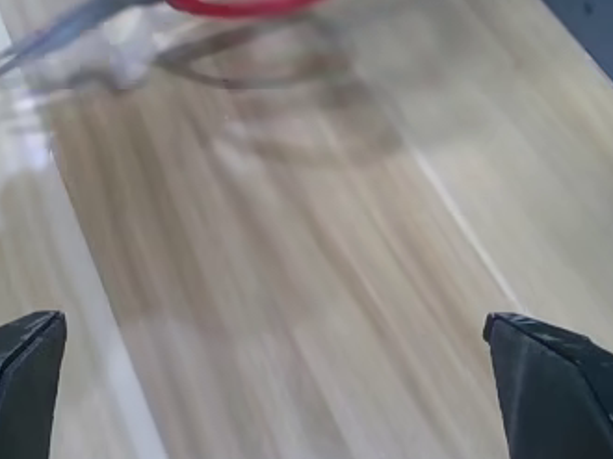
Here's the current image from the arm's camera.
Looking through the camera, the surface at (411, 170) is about 31 centimetres away.
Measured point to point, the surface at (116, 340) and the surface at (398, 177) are 13 centimetres apart.
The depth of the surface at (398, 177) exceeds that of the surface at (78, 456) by 8 centimetres.
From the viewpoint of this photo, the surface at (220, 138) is 31 centimetres away.
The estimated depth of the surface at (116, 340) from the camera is 25 centimetres.
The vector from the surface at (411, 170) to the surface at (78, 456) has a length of 17 centimetres.
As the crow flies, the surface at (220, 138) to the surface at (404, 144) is 8 centimetres.
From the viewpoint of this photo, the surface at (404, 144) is 32 centimetres away.
